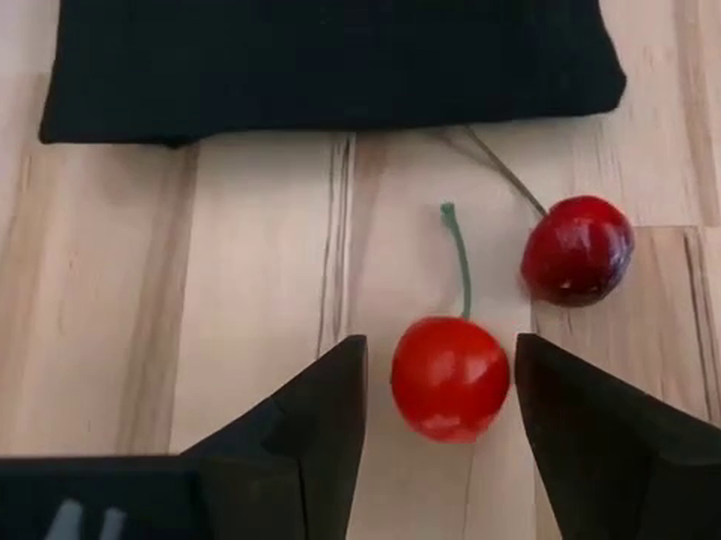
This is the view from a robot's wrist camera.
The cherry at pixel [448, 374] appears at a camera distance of 0.10 m.
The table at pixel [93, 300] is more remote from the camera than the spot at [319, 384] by 0.06 m.
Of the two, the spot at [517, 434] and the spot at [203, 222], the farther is the spot at [203, 222].
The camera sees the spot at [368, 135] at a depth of 0.13 m.
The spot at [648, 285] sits 0.11 m from the camera.
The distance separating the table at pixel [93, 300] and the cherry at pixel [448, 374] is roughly 0.10 m.
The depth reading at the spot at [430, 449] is 0.11 m.
